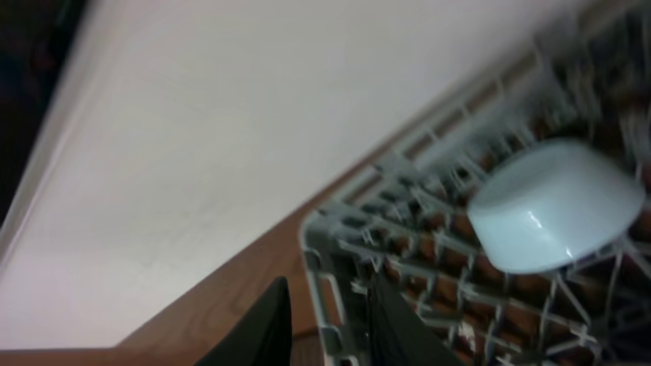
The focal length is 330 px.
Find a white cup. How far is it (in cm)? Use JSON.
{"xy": [556, 203], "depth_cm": 24.0}
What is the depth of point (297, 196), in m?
0.57
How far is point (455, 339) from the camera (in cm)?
34.4
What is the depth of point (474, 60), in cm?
40.5
